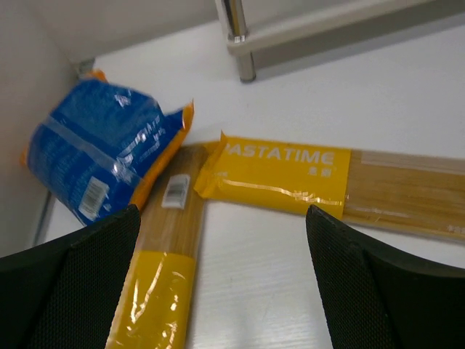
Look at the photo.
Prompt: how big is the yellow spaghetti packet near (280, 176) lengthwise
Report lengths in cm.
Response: 15.1 centimetres

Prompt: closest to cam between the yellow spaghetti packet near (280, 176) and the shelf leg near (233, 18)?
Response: the yellow spaghetti packet

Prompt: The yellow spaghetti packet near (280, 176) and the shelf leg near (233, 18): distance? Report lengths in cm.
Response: 21.2 centimetres

